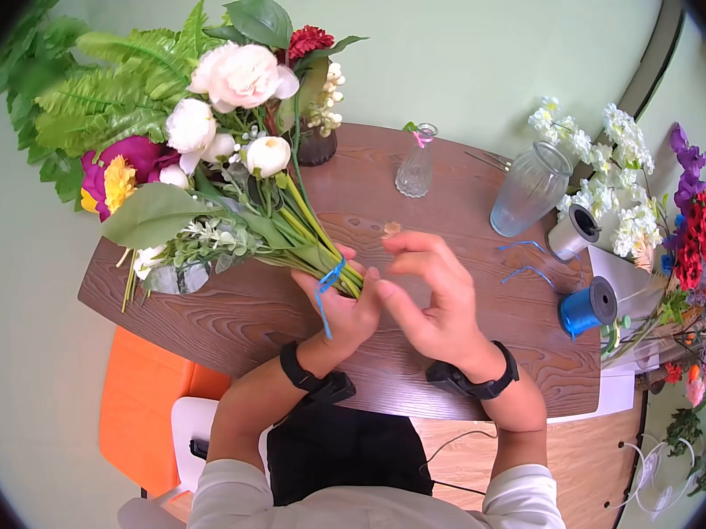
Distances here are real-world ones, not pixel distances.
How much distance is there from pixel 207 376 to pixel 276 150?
795 mm

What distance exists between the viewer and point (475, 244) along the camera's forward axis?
1.512 ft

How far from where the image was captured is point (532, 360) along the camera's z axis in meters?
0.365

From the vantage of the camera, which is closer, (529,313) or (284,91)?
(284,91)

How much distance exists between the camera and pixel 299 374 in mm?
298

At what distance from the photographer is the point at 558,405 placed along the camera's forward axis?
324mm

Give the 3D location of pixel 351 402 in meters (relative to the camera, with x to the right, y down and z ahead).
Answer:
(-0.003, 0.191, 0.342)

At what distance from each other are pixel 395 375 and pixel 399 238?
9.21 inches

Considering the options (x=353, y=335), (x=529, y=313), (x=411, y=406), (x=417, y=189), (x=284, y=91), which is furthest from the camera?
(x=417, y=189)

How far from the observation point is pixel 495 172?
0.539 m

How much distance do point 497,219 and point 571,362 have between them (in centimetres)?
31.3

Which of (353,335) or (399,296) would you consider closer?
(399,296)

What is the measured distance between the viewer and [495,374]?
23.5 centimetres

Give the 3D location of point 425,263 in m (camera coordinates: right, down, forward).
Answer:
(0.052, -0.001, 0.190)

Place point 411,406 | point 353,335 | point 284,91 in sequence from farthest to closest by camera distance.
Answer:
point 411,406
point 353,335
point 284,91

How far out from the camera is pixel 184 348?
367mm

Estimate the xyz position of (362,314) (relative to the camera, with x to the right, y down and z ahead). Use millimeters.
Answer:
(9, 50, 266)

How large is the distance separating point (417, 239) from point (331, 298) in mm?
108

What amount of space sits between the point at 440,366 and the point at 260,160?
0.270m

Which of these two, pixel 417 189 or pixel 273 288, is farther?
pixel 417 189

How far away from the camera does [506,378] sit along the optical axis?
0.765ft

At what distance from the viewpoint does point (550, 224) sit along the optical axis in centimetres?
48.4

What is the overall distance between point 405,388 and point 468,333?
0.642ft
